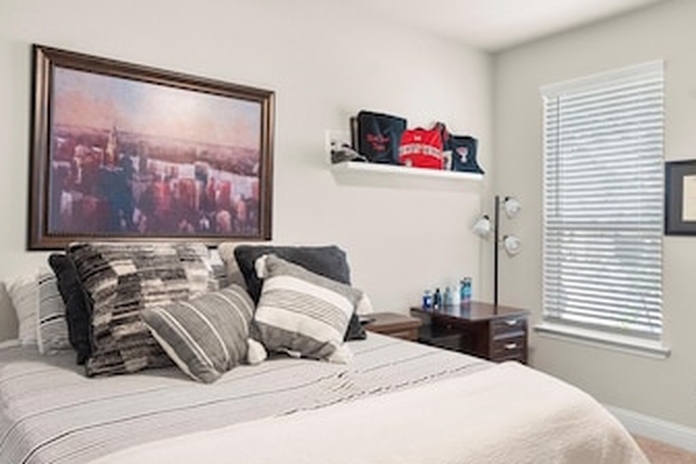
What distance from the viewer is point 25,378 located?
1972 millimetres

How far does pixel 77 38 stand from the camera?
273cm

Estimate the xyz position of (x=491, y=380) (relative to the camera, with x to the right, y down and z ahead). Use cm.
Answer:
(46, 47, 170)

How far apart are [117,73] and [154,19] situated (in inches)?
14.3

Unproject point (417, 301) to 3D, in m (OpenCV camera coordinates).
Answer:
(0.51, 0.49, 3.87)

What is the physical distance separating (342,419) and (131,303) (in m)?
1.11

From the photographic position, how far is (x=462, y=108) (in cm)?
417

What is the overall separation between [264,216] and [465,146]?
1.59 meters

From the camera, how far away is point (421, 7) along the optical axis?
3.51 meters

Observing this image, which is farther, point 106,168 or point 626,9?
point 626,9

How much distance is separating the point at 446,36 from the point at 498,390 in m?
3.06

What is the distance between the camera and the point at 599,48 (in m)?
3.57

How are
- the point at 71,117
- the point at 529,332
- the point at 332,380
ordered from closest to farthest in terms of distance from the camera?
the point at 332,380 < the point at 71,117 < the point at 529,332

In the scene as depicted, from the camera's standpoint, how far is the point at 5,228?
101 inches

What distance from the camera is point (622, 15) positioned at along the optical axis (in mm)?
3418

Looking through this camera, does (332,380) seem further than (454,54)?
No

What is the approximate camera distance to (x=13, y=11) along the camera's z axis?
259 cm

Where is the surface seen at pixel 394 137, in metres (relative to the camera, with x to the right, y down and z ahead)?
(0.32, -0.61, 3.60)

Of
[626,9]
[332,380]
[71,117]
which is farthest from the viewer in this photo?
[626,9]

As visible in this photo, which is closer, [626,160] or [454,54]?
[626,160]

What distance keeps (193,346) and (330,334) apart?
56cm

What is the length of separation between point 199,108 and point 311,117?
2.27 feet

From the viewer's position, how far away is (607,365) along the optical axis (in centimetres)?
352
